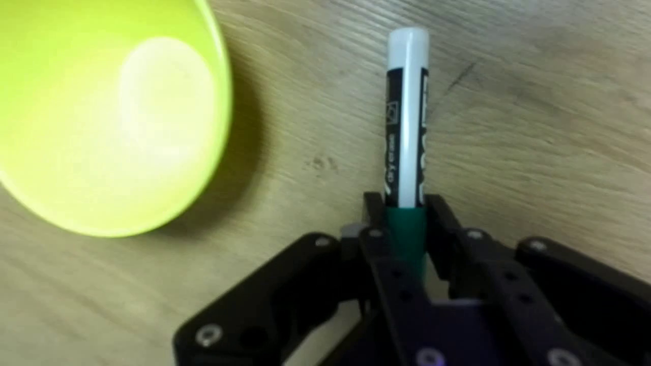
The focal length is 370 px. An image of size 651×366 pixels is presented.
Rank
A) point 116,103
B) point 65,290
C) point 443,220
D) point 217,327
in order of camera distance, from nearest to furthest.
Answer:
point 217,327 → point 443,220 → point 116,103 → point 65,290

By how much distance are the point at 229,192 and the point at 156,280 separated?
0.322 ft

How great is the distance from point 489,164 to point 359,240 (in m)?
0.14

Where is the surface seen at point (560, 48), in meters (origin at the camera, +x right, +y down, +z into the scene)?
(0.131, -0.077, 0.212)

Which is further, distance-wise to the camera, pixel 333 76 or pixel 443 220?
pixel 333 76

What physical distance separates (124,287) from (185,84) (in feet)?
0.56

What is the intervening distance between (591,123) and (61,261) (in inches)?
15.65

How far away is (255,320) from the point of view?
0.09 meters

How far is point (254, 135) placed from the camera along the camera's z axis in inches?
10.14

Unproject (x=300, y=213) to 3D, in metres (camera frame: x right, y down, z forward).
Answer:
(-0.020, 0.021, 0.261)

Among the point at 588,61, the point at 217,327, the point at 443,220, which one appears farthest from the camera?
the point at 588,61

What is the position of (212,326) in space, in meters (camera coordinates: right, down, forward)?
(-0.027, 0.033, 0.085)

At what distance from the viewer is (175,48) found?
25.6 cm

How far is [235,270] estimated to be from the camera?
0.28 metres

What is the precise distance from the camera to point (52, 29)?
234 mm

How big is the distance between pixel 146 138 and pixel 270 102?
0.10 m

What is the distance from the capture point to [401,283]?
0.09m

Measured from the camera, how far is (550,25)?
21.1 centimetres

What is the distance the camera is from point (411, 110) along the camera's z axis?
0.16 metres

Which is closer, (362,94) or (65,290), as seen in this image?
(362,94)

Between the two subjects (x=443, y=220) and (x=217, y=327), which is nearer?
(x=217, y=327)

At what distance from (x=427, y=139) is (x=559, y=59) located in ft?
0.28

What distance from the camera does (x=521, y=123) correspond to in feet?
0.73
